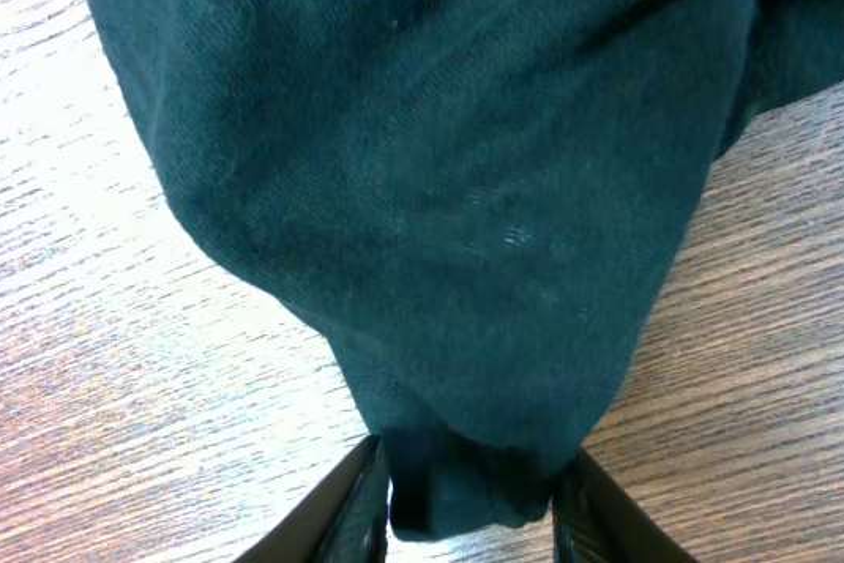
To line the gripper up with the cloth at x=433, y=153, it should move 5mm to the left and 55mm up.
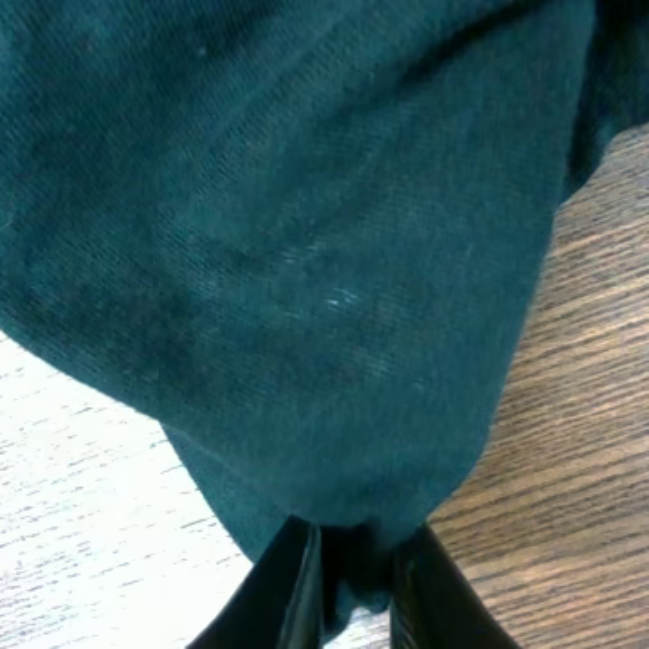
To line the gripper up with the cloth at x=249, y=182, it should move 13mm to the left and 55mm up.
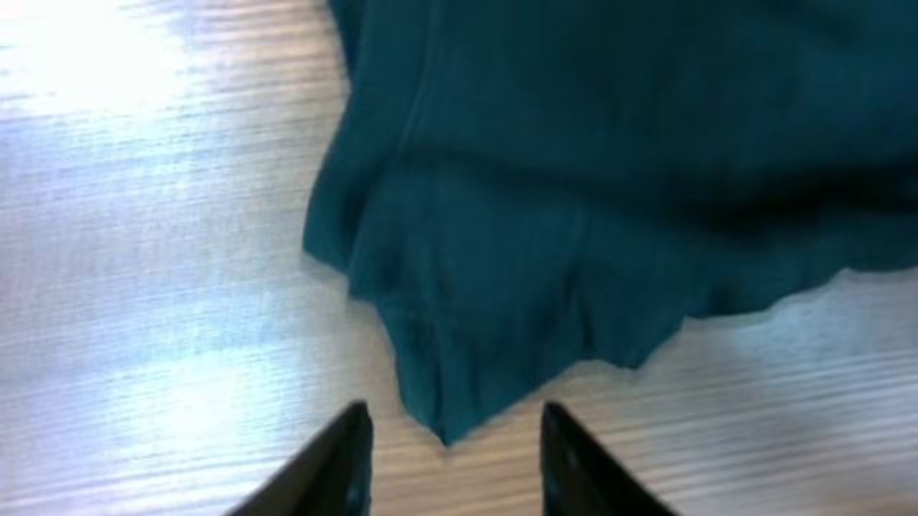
To line the gripper up with the cloth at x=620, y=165, it should move 54mm to the right and 32mm up.
